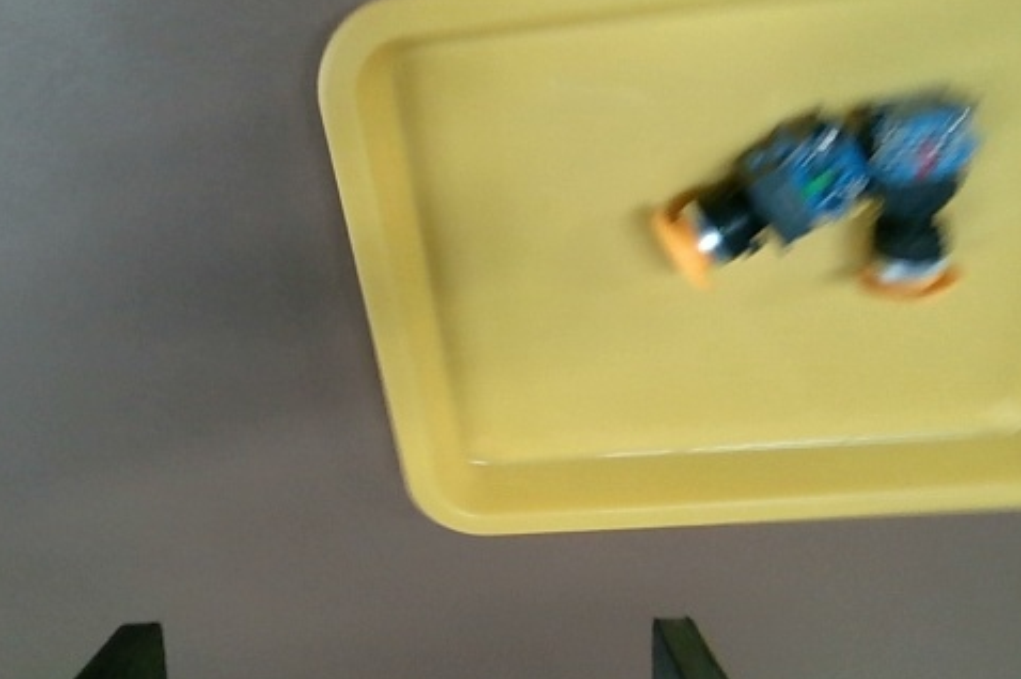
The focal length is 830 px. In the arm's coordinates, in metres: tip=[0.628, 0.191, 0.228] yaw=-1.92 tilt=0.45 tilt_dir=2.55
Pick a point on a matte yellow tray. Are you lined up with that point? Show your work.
Matte yellow tray: pixel (513, 120)
Going straight down, the gripper lands at: (494, 189)
Error right in the picture: about 0.008 m
Error up in the picture: about 0.031 m
Picture right, in the arm's axes = (cos(yaw), sin(yaw)) = (cos(-1.92), sin(-1.92)) = (-0.342, -0.940)
Picture up, in the arm's axes = (-sin(yaw), cos(yaw)) = (0.940, -0.342)
Move = error right * picture right + error up * picture up = 0.008 * (-0.342, -0.940) + 0.031 * (0.940, -0.342) = (0.026, -0.018) m
Goal = tip + move = (0.628, 0.191) + (0.026, -0.018) = (0.654, 0.173) m
Length of the move = sqrt(0.026^2 + (-0.018)^2) = 0.032 m
Lined up (within 0.02 m)? 0.032 >= 0.02, so no
